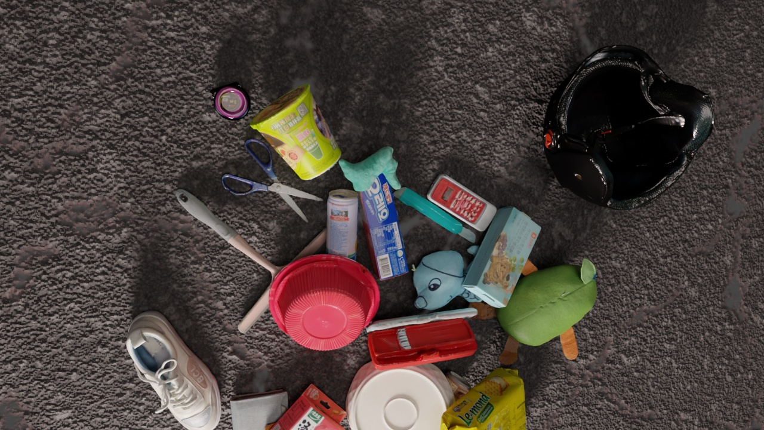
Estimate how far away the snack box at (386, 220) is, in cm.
95.4
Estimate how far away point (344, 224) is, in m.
0.908
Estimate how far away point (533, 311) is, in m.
0.993
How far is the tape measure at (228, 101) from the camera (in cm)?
86.8
